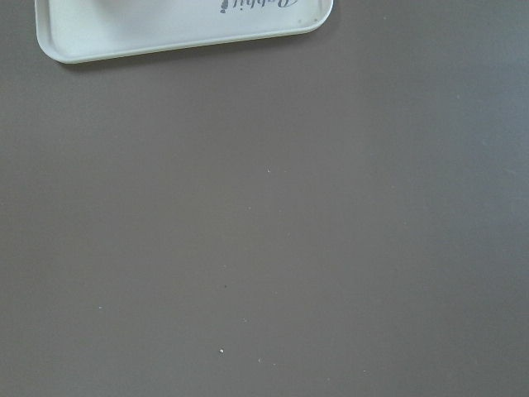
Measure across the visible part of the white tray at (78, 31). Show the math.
True size ≈ 28.0 cm
Opposite edges: (37, 31), (307, 31)
Size in the image = 307 − 37 = 270 px
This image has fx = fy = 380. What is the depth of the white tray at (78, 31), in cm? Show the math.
Depth = focal length × true size ÷ size in the image = 380 × 28.0 ÷ 270 = 39.4 cm
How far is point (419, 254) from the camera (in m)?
0.379
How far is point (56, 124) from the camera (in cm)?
39.4
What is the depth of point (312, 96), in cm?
39.6
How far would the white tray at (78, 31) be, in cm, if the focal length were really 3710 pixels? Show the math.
Depth = focal length × true size ÷ size in the image = 3710 × 28.0 ÷ 270 = 384.7 cm
